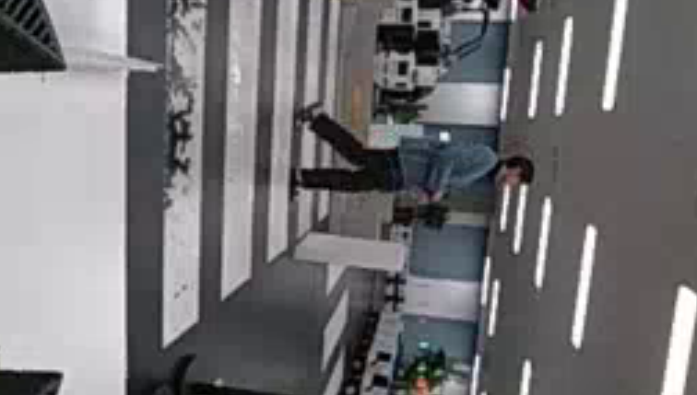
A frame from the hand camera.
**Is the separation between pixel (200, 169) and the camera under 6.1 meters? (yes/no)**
yes

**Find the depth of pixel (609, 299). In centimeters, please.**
549.3 centimeters

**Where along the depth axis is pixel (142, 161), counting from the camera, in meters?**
2.209 meters

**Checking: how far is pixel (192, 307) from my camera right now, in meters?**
2.832 meters

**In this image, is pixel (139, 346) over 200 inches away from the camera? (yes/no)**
no

